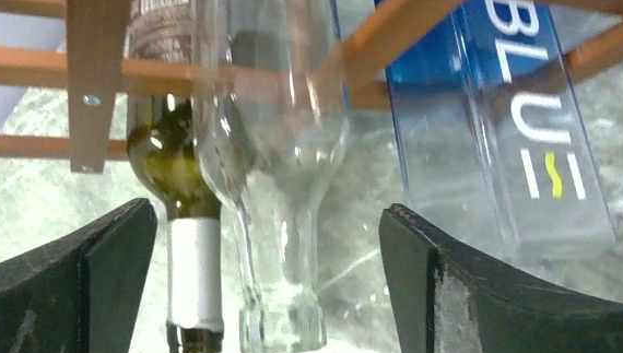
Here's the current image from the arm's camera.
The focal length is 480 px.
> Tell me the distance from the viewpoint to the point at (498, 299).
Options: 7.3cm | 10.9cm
7.3cm
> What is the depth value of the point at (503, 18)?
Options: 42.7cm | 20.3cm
20.3cm
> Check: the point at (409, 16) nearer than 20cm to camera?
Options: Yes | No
Yes
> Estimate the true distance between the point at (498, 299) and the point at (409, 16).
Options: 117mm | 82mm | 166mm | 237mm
117mm
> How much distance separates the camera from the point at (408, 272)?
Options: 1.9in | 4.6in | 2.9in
4.6in
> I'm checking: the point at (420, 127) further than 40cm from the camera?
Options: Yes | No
No
